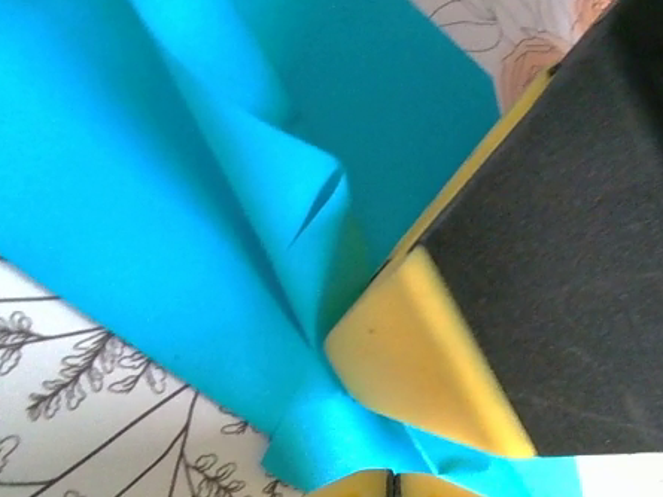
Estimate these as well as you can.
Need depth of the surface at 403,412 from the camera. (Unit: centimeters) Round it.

10

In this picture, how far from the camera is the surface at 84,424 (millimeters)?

92

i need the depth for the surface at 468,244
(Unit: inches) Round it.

3

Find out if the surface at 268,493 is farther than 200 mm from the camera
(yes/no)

No.

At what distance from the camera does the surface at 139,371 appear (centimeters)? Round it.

10

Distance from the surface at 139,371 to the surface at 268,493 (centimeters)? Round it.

3

